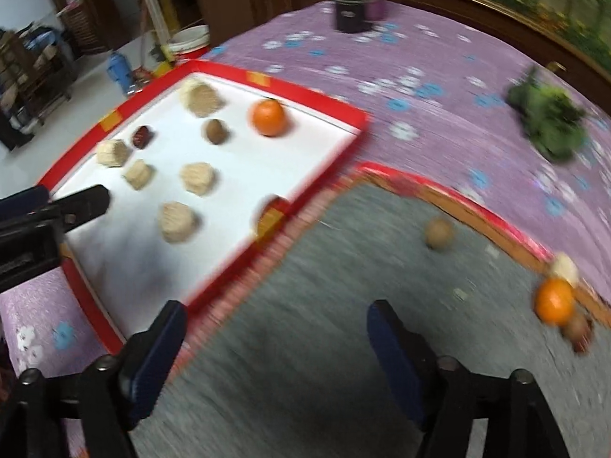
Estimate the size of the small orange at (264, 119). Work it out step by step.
True span ≈ 3.0 cm
Endpoints: (252, 123), (285, 113)
Span in pixels = √((285 - 252)² + (123 - 113)²) = 34 px
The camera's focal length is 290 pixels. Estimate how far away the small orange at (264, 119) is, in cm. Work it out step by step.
Depth = focal length · true span / span in pixels = 290 · 3.0 / 34 = 25.6 cm
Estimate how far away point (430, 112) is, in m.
0.26
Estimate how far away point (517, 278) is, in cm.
15.5
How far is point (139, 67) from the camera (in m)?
1.81
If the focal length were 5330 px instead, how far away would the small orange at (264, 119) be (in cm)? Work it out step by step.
Depth = focal length · true span / span in pixels = 5330 · 3.0 / 34 = 470.3 cm
